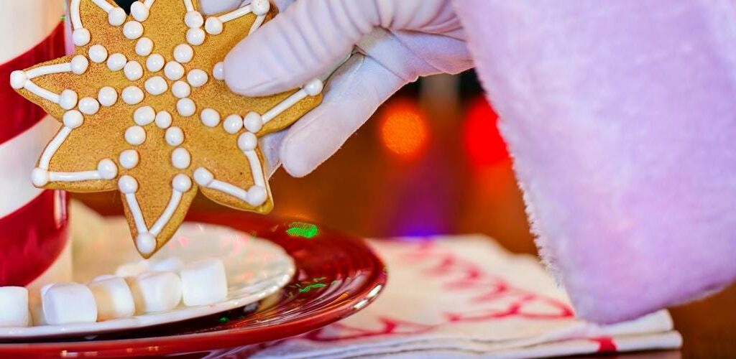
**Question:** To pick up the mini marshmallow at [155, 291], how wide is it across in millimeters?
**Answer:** Just about 13 mm.

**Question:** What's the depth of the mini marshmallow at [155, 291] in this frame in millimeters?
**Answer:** It's roughly 377 mm from the lens.

